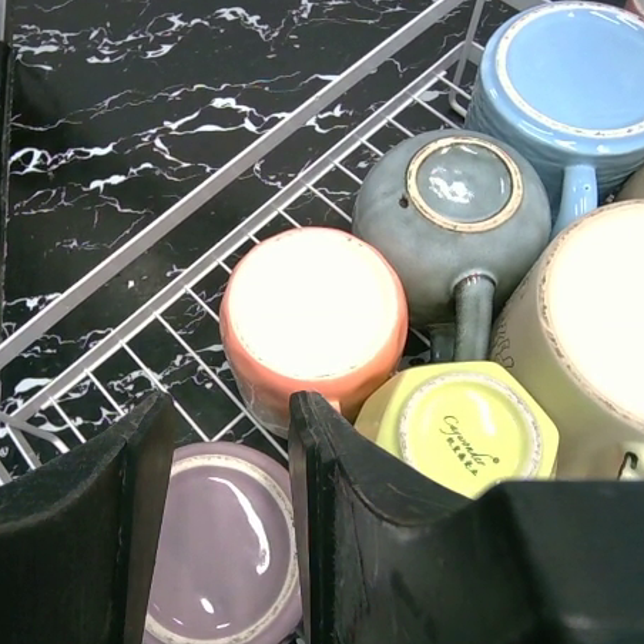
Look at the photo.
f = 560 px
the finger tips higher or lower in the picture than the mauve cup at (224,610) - higher
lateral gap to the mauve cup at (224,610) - left by 0.6cm
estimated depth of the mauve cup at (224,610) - 20.0cm
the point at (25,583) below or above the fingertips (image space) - below
